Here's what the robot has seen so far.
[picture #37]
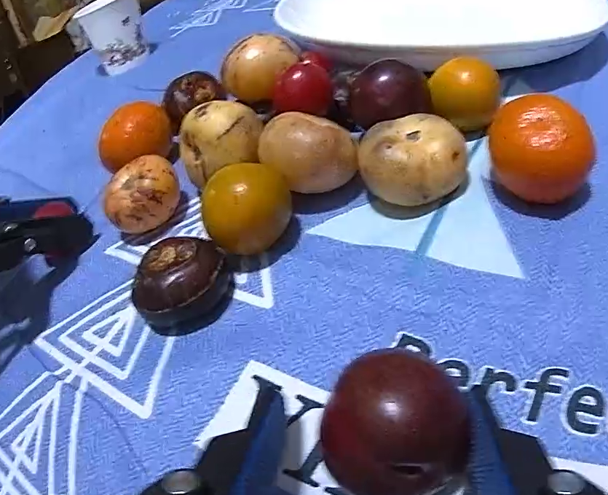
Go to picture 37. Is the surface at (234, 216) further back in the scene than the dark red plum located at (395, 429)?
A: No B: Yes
B: Yes
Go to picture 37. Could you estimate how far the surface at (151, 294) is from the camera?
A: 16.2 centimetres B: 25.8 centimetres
A: 16.2 centimetres
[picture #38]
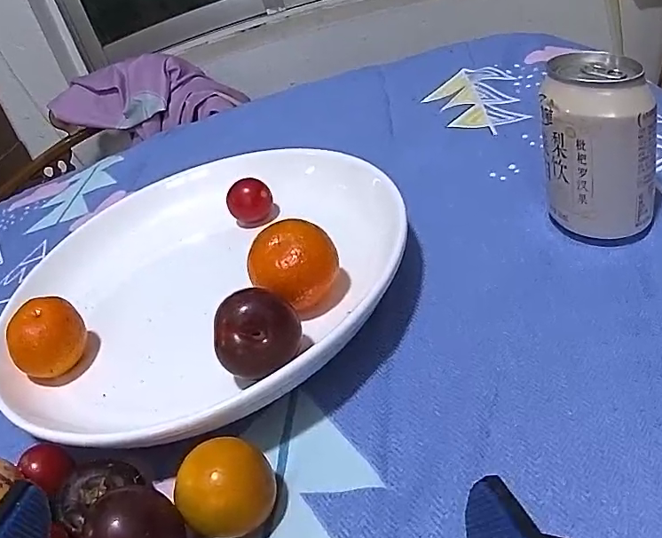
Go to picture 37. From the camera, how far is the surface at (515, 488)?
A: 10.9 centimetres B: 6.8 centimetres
B: 6.8 centimetres
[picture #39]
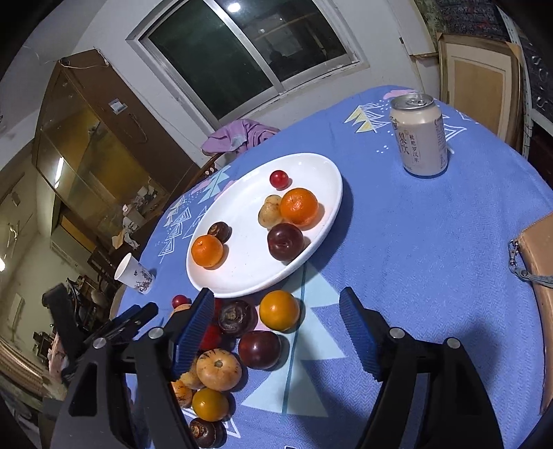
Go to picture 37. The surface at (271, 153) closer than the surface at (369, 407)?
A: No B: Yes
A: No
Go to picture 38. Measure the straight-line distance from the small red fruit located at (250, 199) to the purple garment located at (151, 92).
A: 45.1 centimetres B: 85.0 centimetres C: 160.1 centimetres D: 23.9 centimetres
B: 85.0 centimetres
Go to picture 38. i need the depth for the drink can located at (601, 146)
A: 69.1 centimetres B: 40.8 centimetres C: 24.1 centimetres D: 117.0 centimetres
C: 24.1 centimetres
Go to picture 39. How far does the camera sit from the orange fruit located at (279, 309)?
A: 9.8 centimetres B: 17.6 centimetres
B: 17.6 centimetres
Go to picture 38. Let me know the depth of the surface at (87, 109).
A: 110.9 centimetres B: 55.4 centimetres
A: 110.9 centimetres
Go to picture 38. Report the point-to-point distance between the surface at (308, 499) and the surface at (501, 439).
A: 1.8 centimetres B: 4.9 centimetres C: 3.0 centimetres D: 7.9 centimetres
D: 7.9 centimetres
